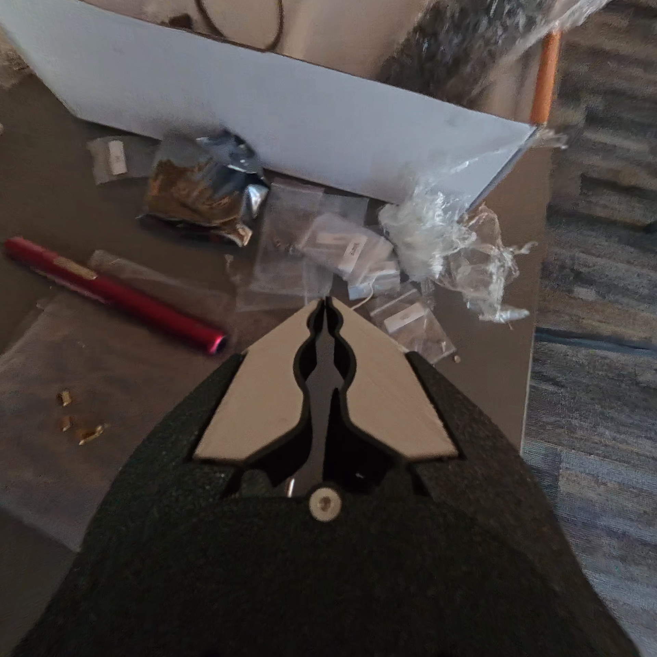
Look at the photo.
- the point at (618,419) vs the point at (121,558) nearer camera: point at (121,558)
- dist the point at (548,141) to the point at (618,419) (cm): 172.1
- camera-to-point at (543,139) distance (cm): 14.9
- farther from viewpoint the point at (42,321) vs the point at (377,434): point at (42,321)
- the point at (548,141) observed depth (cm): 14.9
- 3D distance between the point at (279,213) and the point at (377,434) (cm): 19.0
- depth of the point at (279,213) (cm): 21.1
